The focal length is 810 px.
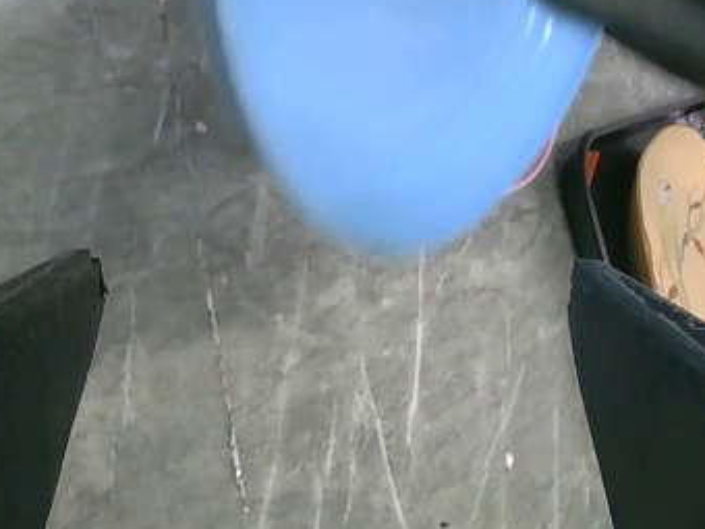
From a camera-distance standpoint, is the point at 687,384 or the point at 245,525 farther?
the point at 245,525

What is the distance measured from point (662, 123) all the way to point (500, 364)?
299 millimetres

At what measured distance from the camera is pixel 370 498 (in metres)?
0.365

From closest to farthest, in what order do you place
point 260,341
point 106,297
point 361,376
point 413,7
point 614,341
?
point 614,341 → point 413,7 → point 106,297 → point 260,341 → point 361,376

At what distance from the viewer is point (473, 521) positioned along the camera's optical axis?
41.4cm

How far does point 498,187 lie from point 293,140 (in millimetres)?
94

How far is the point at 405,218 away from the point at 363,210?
19 mm

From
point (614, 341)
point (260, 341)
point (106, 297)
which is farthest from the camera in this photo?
point (260, 341)

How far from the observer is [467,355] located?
1.407ft

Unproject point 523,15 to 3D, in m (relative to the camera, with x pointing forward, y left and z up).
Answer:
(0.247, -0.054, 0.078)

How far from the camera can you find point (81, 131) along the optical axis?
286 mm

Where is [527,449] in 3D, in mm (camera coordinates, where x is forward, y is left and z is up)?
(456, -96, -100)

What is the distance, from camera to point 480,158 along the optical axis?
0.230 m

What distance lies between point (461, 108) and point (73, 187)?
140 mm

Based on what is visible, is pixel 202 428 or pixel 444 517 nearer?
pixel 202 428

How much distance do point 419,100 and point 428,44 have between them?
0.050ft

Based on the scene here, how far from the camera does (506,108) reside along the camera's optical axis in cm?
23.9

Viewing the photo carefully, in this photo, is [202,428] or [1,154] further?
[202,428]

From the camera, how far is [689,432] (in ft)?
0.310

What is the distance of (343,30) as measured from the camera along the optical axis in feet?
0.580

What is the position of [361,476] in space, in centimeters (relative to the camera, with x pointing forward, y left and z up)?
(36.4, -0.4, -9.1)

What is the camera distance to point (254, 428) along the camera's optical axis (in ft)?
1.067

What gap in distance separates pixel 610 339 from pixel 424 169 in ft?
0.316
